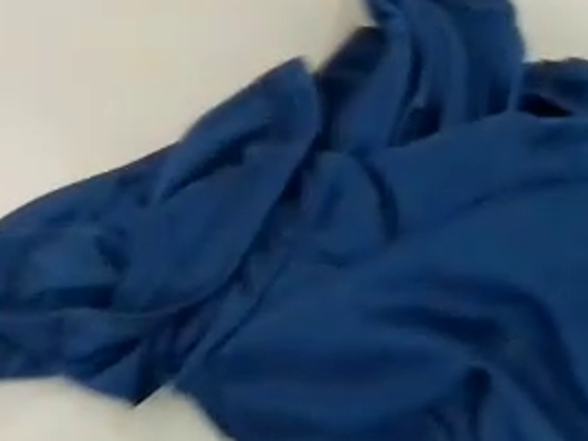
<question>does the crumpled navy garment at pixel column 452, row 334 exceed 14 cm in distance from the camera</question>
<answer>yes</answer>
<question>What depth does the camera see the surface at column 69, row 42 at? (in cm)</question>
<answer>36.8 cm</answer>
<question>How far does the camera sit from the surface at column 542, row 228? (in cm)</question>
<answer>26.9 cm</answer>
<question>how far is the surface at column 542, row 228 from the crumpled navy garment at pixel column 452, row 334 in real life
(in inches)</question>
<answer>1.9 in</answer>
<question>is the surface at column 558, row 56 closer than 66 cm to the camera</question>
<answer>yes</answer>
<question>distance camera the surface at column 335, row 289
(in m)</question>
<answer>0.278 m</answer>
